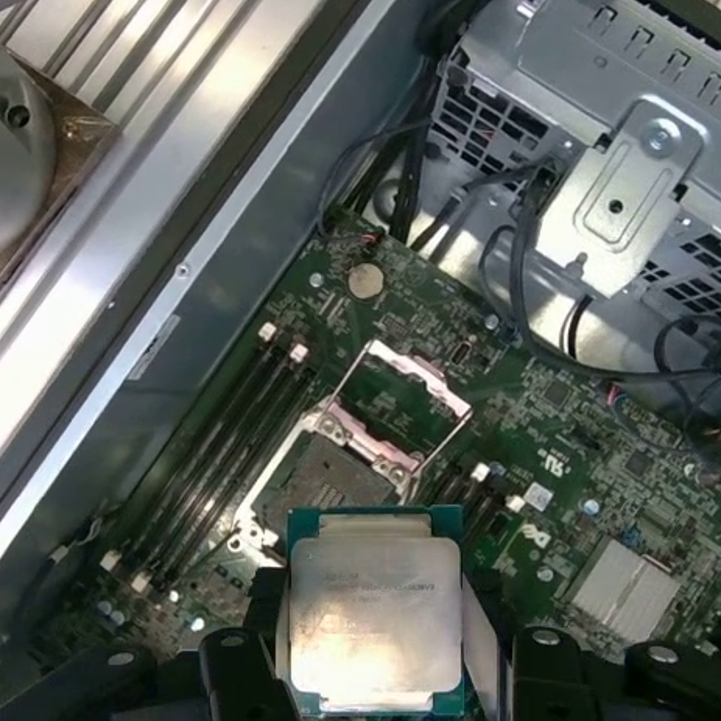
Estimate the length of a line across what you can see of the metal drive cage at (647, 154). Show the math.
Actual size ≈ 12.1 cm
Endpoints: (576, 275), (713, 45)
Size in the image = √((713 − 576)² + (275 − 45)²) = 268 px
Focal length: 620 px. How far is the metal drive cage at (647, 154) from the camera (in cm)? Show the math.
Depth = focal length × actual size / size in the image = 620 × 12.1 / 268 = 28.0 cm
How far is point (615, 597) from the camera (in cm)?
32.3
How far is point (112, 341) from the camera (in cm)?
19.8
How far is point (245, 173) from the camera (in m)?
0.202
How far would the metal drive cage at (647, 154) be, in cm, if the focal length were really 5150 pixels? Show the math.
Depth = focal length × actual size / size in the image = 5150 × 12.1 / 268 = 232.5 cm
